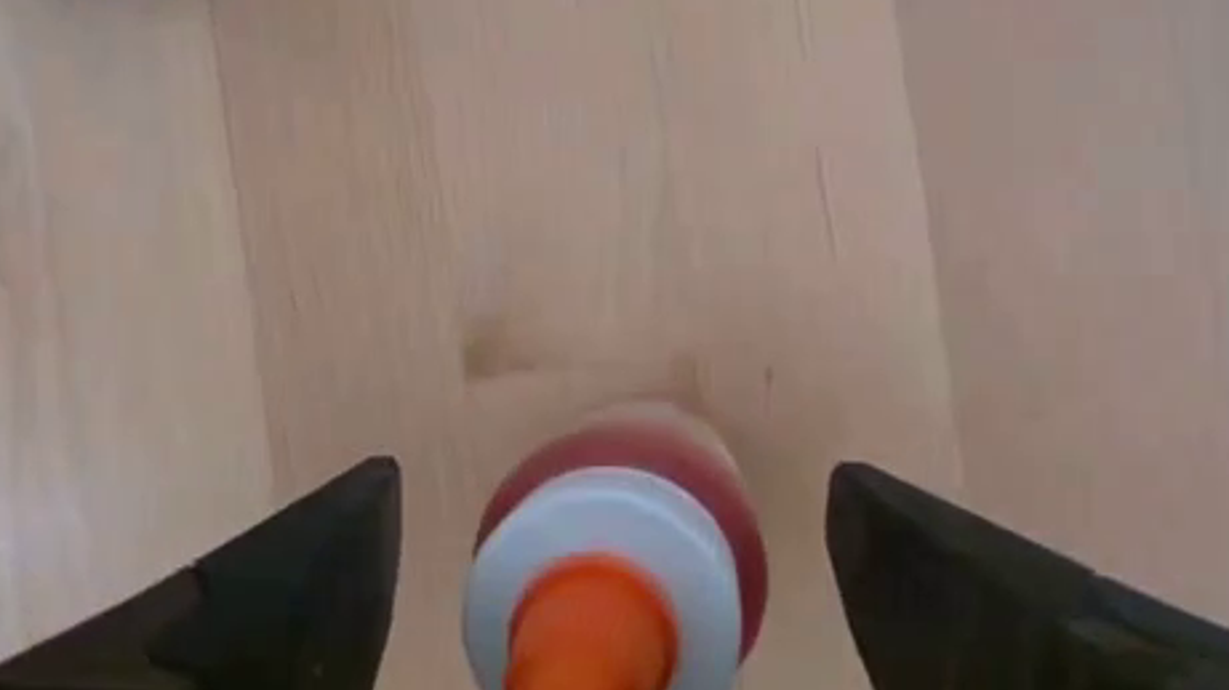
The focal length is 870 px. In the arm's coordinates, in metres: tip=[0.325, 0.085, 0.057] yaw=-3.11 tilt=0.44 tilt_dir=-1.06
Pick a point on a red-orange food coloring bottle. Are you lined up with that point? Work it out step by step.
Red-orange food coloring bottle: at (606, 590)
Going straight down, the gripper lands at: (622, 516)
Error right in the picture ≈ 0.002 m
Error up in the picture ≈ -0.003 m
Picture right, in the arm's axes = (cos(yaw), sin(yaw)) = (cos(-3.11), sin(-3.11)) = (-1.000, -0.032)
Picture up, in the arm's axes = (-sin(yaw), cos(yaw)) = (0.032, -1.000)
Move = error right × picture right + error up × picture up = 0.002 × (-1.000, -0.032) + (-0.003) × (0.032, -1.000) = (-0.002, 0.003) m
Target = tip + move = (0.325, 0.085) + (-0.002, 0.003) = (0.323, 0.088) m
Distance to move = √((-0.002)² + 0.003²) = 0.004 m
Lined up (within 0.02 m)? 0.004 < 0.02, so yes
